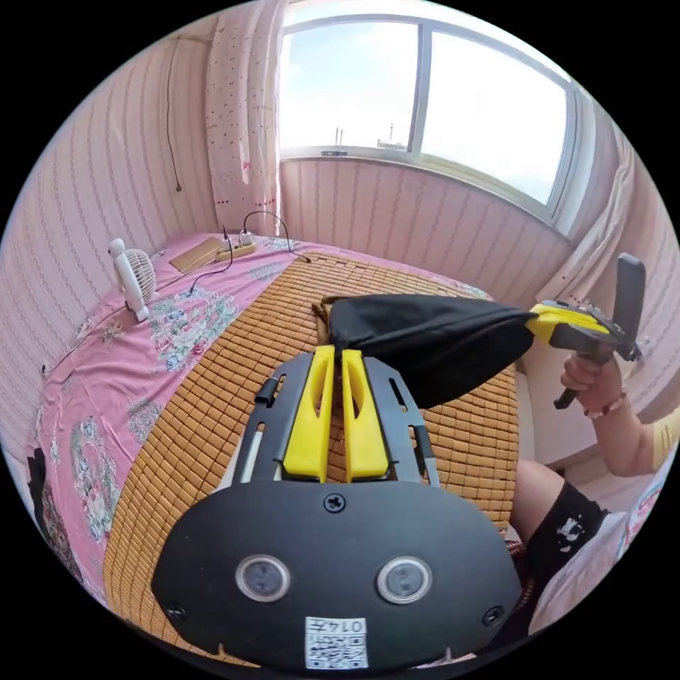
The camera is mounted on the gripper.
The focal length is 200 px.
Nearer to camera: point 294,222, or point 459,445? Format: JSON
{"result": "point 459,445"}
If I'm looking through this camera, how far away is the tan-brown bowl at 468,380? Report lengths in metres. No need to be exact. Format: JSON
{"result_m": null}
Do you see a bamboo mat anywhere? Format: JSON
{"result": true}
